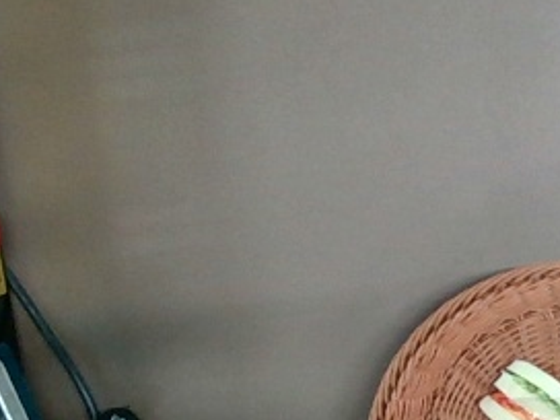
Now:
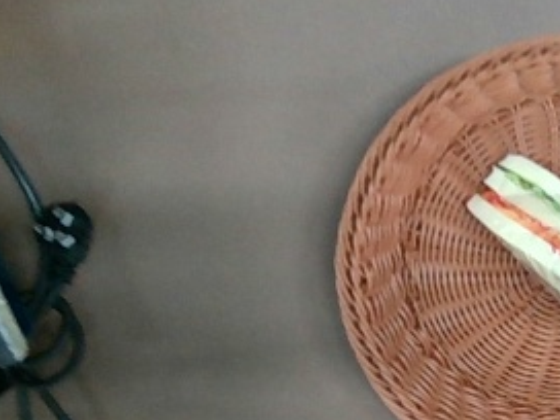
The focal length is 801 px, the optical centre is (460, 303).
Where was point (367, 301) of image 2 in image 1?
out of view
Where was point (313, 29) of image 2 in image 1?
[341, 255]
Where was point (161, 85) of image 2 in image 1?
[207, 304]
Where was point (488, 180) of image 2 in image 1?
[498, 383]
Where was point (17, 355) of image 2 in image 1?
out of view
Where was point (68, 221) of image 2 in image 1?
out of view
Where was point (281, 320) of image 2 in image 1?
out of view
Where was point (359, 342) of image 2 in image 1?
out of view
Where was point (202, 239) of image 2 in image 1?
out of view
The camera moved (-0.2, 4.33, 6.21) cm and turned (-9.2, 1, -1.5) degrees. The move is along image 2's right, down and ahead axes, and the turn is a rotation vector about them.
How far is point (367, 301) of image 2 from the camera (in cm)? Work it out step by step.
Match in image 1: out of view, so can't triangulate
Estimated depth ≈ 51.4 cm
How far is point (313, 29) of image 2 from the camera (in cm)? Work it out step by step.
Match in image 1: (341, 255)
Lens distortion: small
Corrected for the turn = (341, 255) rotated by (9.2, -1, 1.5) degrees = (327, 120)
Parallax in y = 120 - 29 = 91 px
Pixels from centre = 120 - 303 = -183 px
Depth = (focal length · move down - pixels from centre · move ahead) / parallax = (801 · 4.33 - (-183) · 6.21) / 91 = (3468.33 - (-1136.43)) / 91 = 4604.76 / 91 = 50.6 cm
